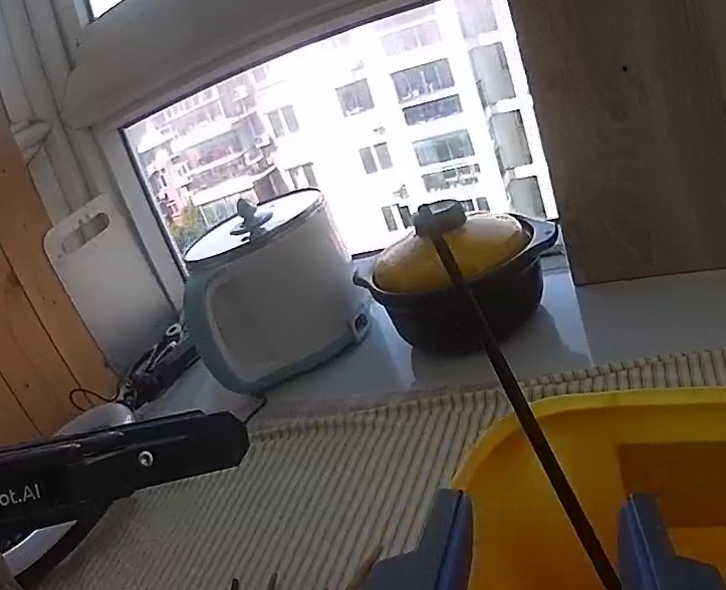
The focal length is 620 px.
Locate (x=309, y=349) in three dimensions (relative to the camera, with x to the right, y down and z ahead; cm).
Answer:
(-5.5, 5.5, 63.4)

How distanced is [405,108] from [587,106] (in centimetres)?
24.3

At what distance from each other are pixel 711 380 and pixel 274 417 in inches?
15.42

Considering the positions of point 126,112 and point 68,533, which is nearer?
point 68,533

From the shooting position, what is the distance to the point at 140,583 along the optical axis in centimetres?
44.3

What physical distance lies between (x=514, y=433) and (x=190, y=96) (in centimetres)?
72.2

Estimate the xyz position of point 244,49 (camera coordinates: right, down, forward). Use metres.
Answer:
(-0.152, -0.283, 0.680)

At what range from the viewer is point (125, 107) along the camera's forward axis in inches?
31.03

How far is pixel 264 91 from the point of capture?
2.482ft

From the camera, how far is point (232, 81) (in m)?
0.765

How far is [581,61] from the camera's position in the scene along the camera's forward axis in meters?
0.498

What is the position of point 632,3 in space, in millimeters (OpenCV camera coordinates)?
(215, -259, 455)

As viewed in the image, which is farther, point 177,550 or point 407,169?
point 407,169

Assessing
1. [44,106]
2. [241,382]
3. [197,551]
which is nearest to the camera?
[197,551]

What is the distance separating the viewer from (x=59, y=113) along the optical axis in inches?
31.84

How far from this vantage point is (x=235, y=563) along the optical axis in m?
0.424

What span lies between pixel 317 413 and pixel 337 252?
0.179 meters

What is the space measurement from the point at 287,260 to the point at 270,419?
153 millimetres

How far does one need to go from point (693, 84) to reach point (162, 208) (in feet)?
2.452

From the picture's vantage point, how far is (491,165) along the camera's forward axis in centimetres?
68.8

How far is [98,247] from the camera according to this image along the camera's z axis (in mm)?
835

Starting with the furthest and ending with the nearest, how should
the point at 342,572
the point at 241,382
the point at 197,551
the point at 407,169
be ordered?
the point at 407,169 → the point at 241,382 → the point at 197,551 → the point at 342,572

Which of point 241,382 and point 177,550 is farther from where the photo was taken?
point 241,382
